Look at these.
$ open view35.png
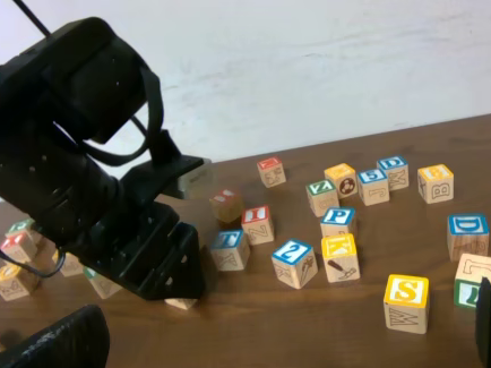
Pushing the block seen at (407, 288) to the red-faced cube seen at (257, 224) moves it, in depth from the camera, farther
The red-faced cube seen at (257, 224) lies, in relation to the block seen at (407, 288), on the left side of it in the image.
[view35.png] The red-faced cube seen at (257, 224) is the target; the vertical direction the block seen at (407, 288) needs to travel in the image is up.
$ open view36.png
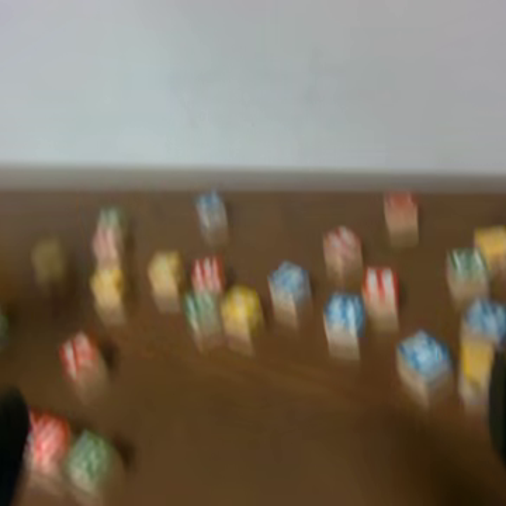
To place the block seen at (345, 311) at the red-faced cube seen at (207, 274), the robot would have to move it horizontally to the left in the image.
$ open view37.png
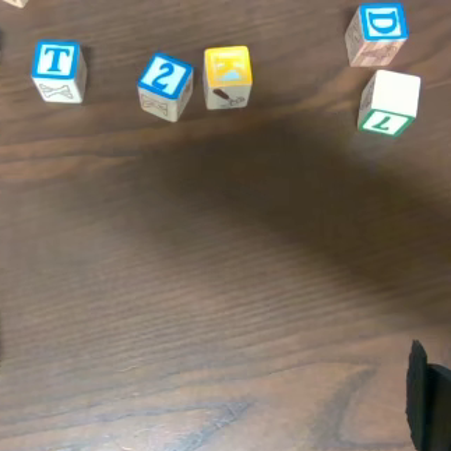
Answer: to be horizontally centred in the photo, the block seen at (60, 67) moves right.
